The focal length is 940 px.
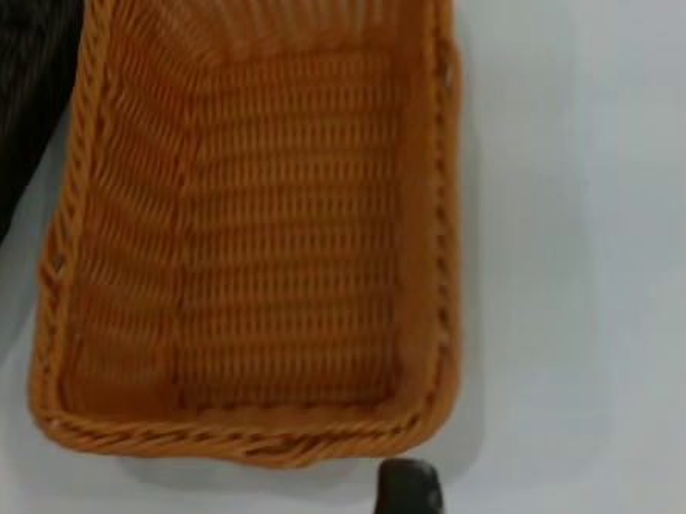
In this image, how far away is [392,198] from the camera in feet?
1.74

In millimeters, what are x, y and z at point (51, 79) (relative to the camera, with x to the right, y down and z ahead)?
(-172, -105, 554)

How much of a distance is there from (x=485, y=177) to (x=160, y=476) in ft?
0.79

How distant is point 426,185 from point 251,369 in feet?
0.46

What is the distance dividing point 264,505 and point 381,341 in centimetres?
10.4

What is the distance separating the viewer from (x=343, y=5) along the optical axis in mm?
566

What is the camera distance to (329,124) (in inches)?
21.92

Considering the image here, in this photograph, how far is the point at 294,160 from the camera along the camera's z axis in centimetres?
55.1

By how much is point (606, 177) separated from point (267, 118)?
7.81 inches

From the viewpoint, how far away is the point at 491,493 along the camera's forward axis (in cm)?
46.0

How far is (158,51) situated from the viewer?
0.57 meters

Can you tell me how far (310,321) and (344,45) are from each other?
17.8 cm

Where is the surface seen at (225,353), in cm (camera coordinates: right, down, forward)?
(-6.4, 5.3, 50.9)

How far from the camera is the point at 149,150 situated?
54.0cm

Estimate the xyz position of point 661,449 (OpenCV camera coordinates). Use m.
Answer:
(0.151, 0.092, 0.454)

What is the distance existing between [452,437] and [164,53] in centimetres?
28.8

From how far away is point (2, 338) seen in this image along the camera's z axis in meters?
0.54

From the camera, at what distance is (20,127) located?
0.54m
